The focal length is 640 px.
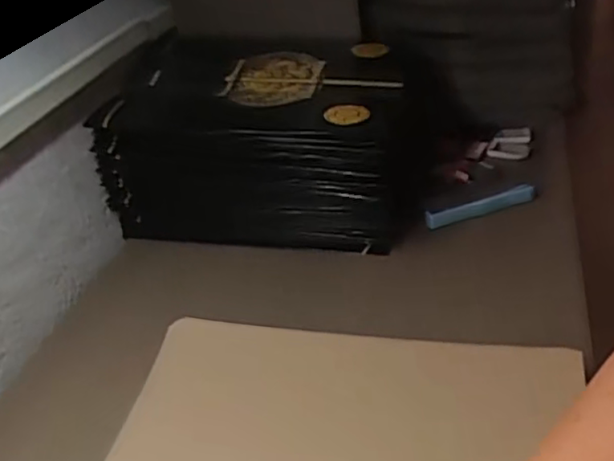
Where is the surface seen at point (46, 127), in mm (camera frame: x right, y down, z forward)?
(-308, -122, 753)

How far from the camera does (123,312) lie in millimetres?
808

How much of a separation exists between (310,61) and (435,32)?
0.192 meters

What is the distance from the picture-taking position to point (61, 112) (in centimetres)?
77.3

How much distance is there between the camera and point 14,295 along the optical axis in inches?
28.09

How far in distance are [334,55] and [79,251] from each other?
1.417 feet

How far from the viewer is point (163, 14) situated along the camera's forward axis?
3.410 ft

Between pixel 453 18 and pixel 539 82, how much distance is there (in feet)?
0.526

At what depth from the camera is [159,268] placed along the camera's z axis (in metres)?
0.828

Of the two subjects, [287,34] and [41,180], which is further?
[287,34]

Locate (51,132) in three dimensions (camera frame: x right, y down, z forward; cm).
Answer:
(-30.6, -11.7, 76.5)

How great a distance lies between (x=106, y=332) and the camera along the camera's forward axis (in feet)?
2.619

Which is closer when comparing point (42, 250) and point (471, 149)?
point (42, 250)

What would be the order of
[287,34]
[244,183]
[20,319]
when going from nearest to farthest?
[20,319] → [244,183] → [287,34]

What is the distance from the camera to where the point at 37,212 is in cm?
75.0

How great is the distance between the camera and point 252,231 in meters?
0.858

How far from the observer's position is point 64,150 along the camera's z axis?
793 mm

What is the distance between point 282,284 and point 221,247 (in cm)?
10.1

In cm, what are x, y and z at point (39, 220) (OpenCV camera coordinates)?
(-31.7, -1.2, 75.6)

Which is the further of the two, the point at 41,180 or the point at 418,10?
the point at 418,10

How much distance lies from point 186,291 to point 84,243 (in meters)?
0.151

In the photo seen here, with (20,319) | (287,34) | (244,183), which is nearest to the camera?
(20,319)

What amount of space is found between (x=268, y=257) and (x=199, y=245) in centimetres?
10.2
